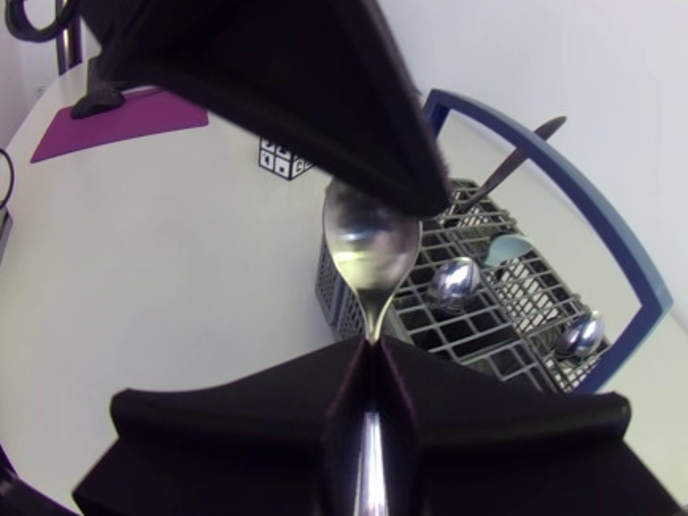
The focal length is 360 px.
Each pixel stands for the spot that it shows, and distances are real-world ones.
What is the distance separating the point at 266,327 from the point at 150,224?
199mm

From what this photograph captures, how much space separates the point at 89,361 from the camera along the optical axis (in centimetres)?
25.4

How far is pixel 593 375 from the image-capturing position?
0.454ft

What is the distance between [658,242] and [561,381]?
0.48 m

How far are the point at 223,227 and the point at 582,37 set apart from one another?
663 millimetres

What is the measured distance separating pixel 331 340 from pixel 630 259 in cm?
25.0

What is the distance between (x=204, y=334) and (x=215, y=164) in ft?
0.92

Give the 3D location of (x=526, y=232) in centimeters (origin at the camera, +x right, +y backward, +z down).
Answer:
(26.9, -48.6, -3.7)

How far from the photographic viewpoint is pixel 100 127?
52.7 cm

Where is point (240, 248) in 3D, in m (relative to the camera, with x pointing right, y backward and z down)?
(-0.112, -0.379, -0.010)

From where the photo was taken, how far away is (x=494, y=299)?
0.701ft

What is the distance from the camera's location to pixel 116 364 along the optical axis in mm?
260

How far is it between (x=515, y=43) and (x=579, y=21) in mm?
158

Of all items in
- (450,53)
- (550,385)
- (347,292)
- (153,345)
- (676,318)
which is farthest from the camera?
(450,53)

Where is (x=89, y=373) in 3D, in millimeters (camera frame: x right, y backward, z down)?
(-223, -246, 101)

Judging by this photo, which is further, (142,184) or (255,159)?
(255,159)

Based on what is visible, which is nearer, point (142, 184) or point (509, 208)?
point (142, 184)

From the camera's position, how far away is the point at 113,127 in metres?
0.53

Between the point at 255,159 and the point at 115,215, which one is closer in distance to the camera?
the point at 115,215

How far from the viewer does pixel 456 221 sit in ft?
0.89

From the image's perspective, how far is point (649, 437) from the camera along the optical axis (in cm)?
25.6

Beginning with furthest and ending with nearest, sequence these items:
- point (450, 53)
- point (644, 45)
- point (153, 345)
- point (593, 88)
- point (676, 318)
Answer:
point (450, 53) → point (593, 88) → point (676, 318) → point (644, 45) → point (153, 345)

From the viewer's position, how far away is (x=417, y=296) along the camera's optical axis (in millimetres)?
208
